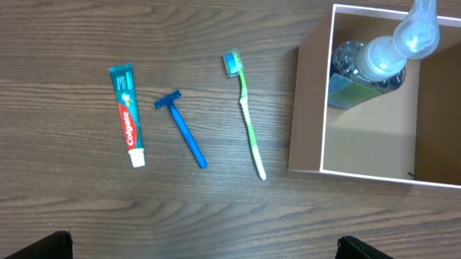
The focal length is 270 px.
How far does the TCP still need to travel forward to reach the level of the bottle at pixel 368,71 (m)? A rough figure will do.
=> 0.21 meters
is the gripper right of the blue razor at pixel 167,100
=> yes
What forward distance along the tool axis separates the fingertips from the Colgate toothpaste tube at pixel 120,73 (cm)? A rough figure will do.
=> 32 centimeters
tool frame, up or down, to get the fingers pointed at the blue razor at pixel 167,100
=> down
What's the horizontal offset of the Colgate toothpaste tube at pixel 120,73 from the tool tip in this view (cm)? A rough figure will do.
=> 12 centimeters to the left
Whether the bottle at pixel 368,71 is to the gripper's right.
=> yes
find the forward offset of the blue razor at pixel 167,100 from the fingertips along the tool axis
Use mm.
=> 295 millimeters
